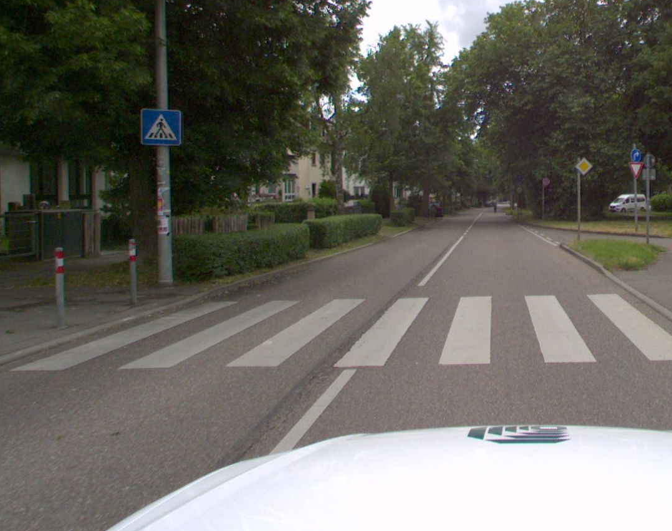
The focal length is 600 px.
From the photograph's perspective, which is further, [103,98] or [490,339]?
[103,98]

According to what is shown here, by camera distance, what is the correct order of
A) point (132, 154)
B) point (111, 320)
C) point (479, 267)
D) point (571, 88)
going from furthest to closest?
point (571, 88) → point (132, 154) → point (479, 267) → point (111, 320)

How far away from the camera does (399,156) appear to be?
37.6m

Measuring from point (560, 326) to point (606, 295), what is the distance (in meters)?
2.38

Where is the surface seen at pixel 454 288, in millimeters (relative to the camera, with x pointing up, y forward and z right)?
(-417, 10522, 2097)

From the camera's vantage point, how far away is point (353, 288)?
37.2 ft

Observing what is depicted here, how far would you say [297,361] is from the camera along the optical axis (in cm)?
639

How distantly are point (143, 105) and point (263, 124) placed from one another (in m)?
3.70

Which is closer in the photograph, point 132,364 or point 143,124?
point 132,364

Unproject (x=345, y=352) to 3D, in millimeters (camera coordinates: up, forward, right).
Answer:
(-886, 6678, 166)

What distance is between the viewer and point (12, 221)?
58.0 ft

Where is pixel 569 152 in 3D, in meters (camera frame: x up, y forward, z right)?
(7.26, 37.24, 15.33)

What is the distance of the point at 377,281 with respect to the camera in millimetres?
12170

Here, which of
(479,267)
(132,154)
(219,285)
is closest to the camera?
(219,285)

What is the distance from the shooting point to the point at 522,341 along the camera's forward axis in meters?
6.48

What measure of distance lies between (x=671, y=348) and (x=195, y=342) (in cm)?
522

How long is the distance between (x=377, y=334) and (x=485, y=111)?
121ft

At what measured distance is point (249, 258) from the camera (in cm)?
1359

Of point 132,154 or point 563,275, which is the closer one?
point 563,275

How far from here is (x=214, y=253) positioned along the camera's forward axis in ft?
40.0

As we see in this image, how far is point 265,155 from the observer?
13810 millimetres

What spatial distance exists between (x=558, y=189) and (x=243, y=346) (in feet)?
112

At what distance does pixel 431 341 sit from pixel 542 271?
657 centimetres
